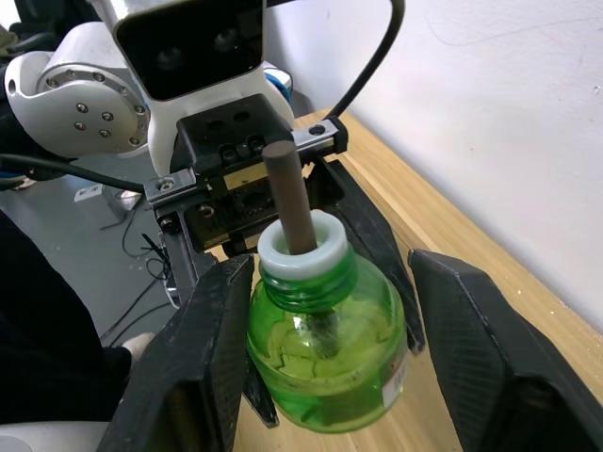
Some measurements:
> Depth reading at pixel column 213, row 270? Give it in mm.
81mm
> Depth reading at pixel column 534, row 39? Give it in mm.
274mm
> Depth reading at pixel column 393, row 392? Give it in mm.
98mm
